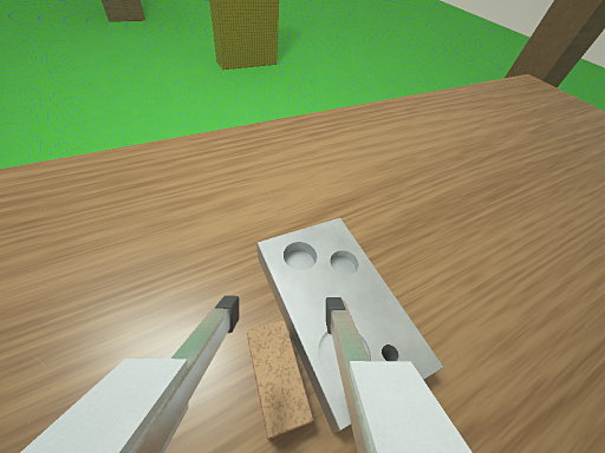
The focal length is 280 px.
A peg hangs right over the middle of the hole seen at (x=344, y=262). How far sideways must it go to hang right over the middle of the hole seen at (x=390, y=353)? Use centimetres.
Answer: 10.0 cm
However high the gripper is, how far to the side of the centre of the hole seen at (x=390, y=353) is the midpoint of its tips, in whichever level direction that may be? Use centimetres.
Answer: 10.4 cm
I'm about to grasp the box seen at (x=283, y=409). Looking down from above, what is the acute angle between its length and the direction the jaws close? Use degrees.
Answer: 71 deg
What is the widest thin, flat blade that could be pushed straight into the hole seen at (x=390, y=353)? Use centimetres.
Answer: 1.6 cm
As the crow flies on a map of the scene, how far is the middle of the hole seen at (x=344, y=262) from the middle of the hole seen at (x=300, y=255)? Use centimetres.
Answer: 5.0 cm
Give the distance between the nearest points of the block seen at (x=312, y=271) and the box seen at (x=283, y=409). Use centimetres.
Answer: 0.5 cm
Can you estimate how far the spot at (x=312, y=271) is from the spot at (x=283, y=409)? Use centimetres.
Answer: 12.7 cm
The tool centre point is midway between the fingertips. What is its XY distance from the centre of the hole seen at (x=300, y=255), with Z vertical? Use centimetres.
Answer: 11.1 cm
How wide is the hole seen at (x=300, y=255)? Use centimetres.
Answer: 3.8 cm
